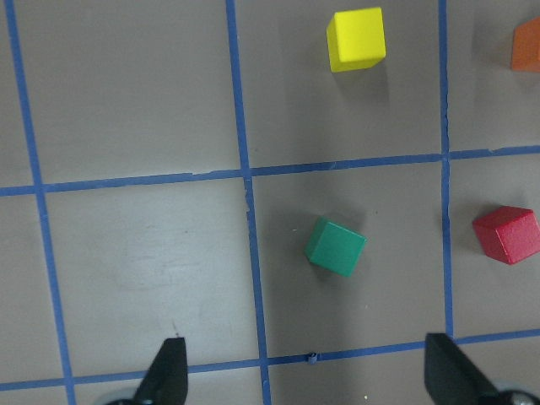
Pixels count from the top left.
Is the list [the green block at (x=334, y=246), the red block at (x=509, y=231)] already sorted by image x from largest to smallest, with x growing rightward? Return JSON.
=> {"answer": "no"}
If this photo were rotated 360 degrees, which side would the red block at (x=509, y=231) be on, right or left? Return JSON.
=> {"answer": "right"}
